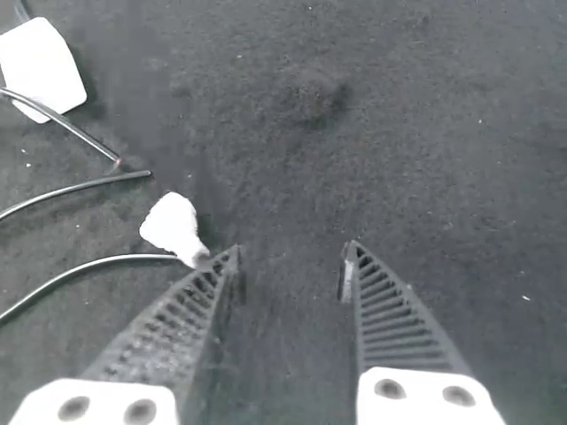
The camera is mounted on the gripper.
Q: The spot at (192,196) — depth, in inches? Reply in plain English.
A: From the lens, the spot at (192,196) is about 8 inches away.
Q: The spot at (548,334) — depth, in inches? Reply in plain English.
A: From the lens, the spot at (548,334) is about 6 inches away.
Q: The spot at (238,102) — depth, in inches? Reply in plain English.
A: From the lens, the spot at (238,102) is about 8 inches away.
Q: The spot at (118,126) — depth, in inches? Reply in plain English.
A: From the lens, the spot at (118,126) is about 8 inches away.
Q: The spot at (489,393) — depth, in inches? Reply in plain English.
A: From the lens, the spot at (489,393) is about 6 inches away.
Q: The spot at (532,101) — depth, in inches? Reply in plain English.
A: From the lens, the spot at (532,101) is about 7 inches away.
